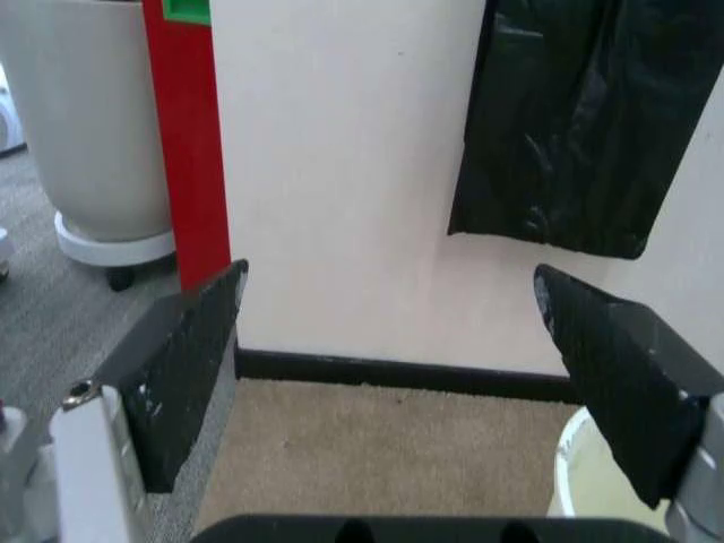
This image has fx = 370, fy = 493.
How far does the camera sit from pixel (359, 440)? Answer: 68.6 cm
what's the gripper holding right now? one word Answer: Nothing
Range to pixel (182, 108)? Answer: 69.6 cm
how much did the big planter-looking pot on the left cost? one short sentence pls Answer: The photo can't show what the pot cost.
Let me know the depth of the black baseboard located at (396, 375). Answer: 76.1 cm
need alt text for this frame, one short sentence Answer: Open black gripper fingers in front of a pale wall with a black plastic sheet hanging on it.
